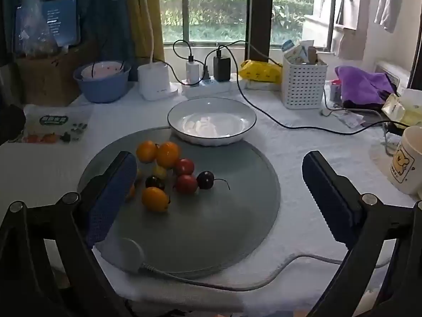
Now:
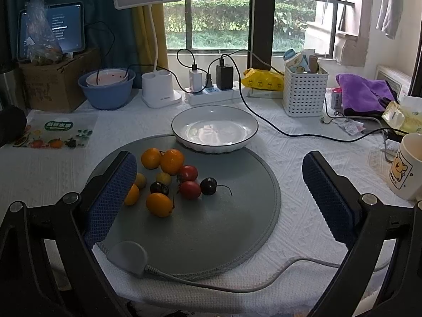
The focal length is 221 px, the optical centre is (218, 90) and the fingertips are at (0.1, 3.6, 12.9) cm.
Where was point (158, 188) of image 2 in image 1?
[153, 183]
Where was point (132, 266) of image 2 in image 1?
[128, 264]
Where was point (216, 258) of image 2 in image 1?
[215, 255]
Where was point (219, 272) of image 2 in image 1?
[218, 269]
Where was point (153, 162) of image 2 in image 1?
[148, 156]
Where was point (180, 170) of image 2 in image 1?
[176, 163]
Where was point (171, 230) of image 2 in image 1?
[167, 226]
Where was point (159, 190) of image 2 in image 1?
[154, 184]
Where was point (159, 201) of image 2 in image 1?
[155, 196]
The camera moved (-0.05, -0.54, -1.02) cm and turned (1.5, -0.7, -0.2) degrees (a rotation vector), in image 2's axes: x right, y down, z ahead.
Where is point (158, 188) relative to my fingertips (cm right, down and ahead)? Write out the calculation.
Same point in image 1: (153, 183)
Lens distortion: too large to triangulate
Depth by eye ≈ 28.8 cm
Right of the camera ≈ -8.7 cm
Down from the camera ≈ 14.2 cm
Offset = (right, down, depth) - fingertips = (-8.7, 14.2, 28.8) - (0.1, 3.6, 12.9) = (-8.8, 10.6, 15.9) cm
Would closing now pinch that exact spot? no
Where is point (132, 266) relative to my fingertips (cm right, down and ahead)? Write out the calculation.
Same point in image 1: (128, 264)
Lens distortion: too large to triangulate
Depth by eye ≈ 17.8 cm
Right of the camera ≈ -9.8 cm
Down from the camera ≈ 20.1 cm
Offset = (right, down, depth) - fingertips = (-9.8, 20.1, 17.8) - (0.1, 3.6, 12.9) = (-9.9, 16.5, 4.9) cm
Would closing now pinch that exact spot? no
